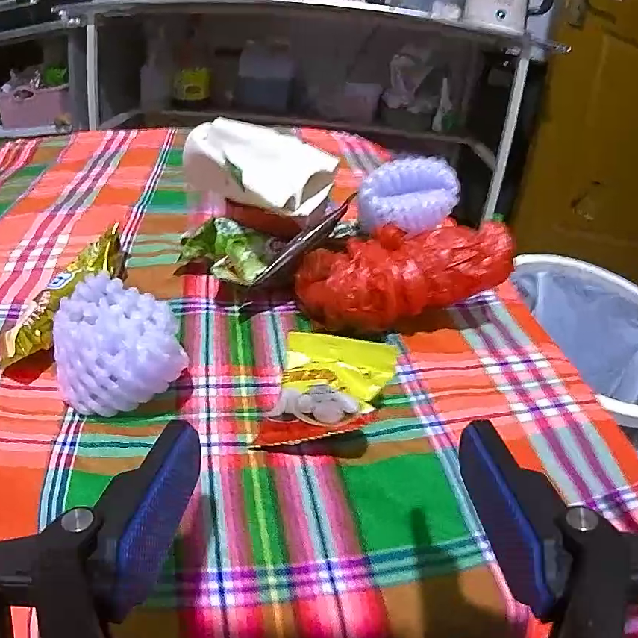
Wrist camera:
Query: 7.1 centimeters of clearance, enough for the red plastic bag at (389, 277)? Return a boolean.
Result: True
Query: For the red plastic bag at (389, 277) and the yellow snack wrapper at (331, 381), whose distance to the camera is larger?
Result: The red plastic bag.
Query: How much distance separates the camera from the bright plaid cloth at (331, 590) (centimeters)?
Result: 13.1 centimeters.
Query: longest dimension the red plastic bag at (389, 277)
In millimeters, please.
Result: 122 millimeters.
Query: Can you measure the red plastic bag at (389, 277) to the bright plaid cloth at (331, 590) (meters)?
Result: 0.151 meters.
